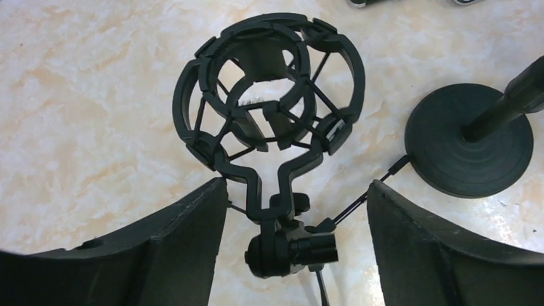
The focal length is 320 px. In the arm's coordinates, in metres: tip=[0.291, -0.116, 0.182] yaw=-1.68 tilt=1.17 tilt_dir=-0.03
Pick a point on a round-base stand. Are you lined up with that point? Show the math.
Round-base stand: at (471, 168)
Where the gripper would land if it went straight down: (294, 187)
Error right in the picture ≈ 0.134 m
Error up in the picture ≈ 0.038 m
Picture right, in the arm's axes = (cos(yaw), sin(yaw)) = (cos(-1.68), sin(-1.68)) = (-0.109, -0.994)
Picture up, in the arm's axes = (-sin(yaw), cos(yaw)) = (0.994, -0.109)
Move = error right × picture right + error up × picture up = 0.134 × (-0.109, -0.994) + 0.038 × (0.994, -0.109) = (0.023, -0.137) m
Goal = tip + move = (0.291, -0.116) + (0.023, -0.137) = (0.314, -0.253) m
Length of the move = √(0.023² + (-0.137)²) = 0.139 m
Lined up (within 0.02 m)? 0.139 ≥ 0.02, so no
